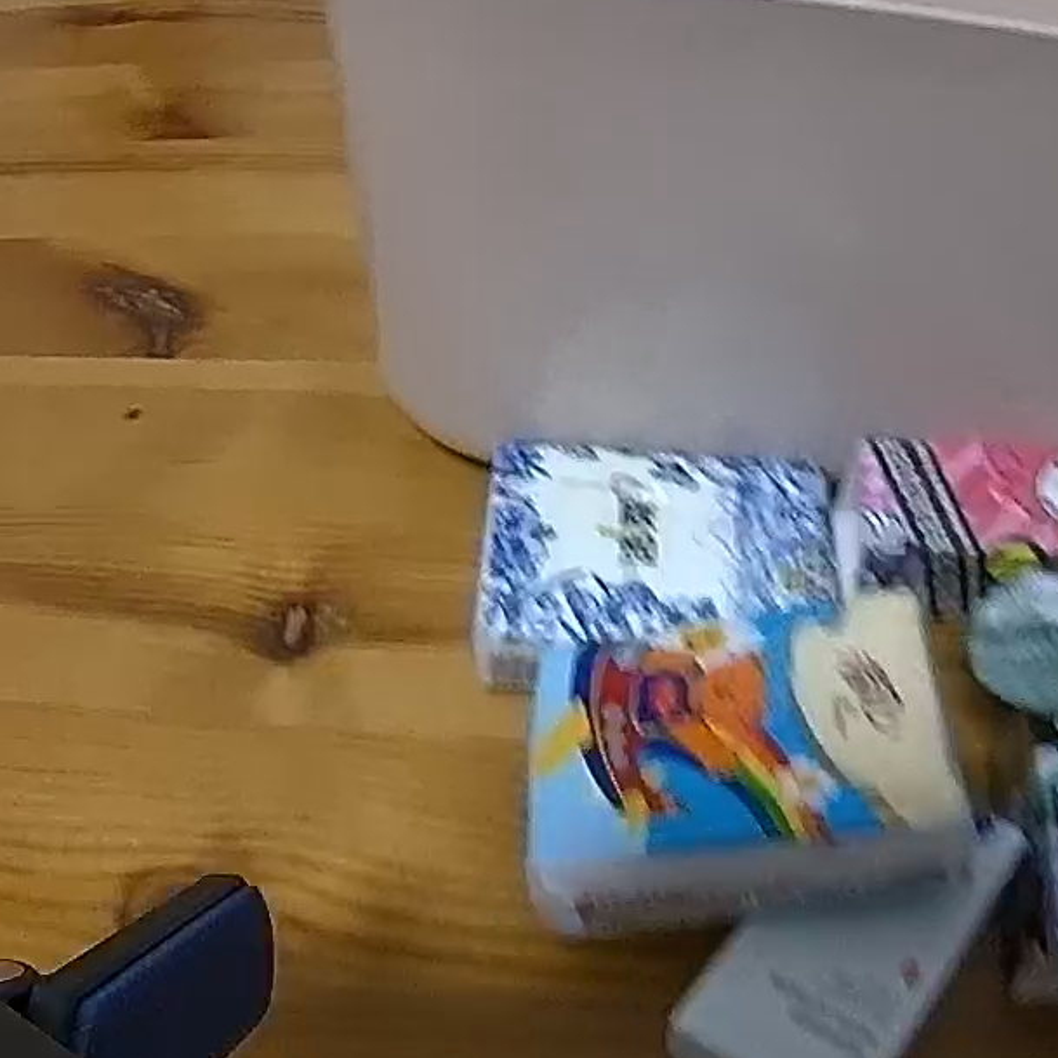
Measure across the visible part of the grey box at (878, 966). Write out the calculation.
Actual size ~ 2.9 cm
Endpoints: (784, 905), (940, 1006)
Size in pixels = sqrt((940 - 784)**2 + (1006 - 905)**2) = 186 px
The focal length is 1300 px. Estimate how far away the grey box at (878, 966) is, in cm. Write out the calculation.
Depth = focal length * actual size / size in pixels = 1300 * 2.9 / 186 = 20.3 cm
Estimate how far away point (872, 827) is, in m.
0.18
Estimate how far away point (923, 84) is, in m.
0.18
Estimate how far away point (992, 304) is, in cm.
21.9
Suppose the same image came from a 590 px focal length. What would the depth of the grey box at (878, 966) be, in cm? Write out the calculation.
Depth = focal length * actual size / size in pixels = 590 * 2.9 / 186 = 9.2 cm
